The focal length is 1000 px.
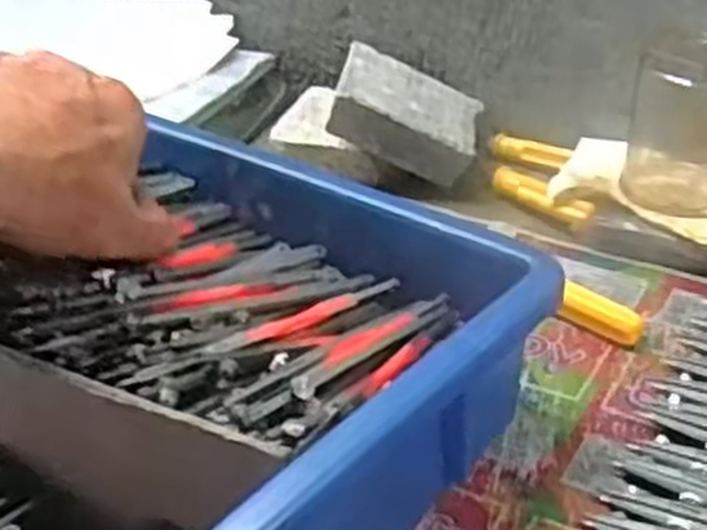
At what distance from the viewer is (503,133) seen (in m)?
0.59

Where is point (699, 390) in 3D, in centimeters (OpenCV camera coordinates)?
(14.3, 5.2, 39.5)

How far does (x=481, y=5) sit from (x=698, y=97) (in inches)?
5.66

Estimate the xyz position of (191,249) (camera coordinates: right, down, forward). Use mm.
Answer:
(-58, -5, 414)

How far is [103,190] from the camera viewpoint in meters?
0.34

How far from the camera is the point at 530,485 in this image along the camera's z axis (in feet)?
1.22

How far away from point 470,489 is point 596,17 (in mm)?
281

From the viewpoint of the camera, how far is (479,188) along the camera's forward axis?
56.0 cm

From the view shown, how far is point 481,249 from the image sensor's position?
0.38 metres

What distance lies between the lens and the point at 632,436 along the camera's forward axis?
0.38 metres

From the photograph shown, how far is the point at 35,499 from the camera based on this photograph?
35.4 centimetres

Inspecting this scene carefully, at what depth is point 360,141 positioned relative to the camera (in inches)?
21.42

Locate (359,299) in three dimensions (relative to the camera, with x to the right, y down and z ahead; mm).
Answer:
(4, 13, 387)

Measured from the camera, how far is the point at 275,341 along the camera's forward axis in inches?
14.24
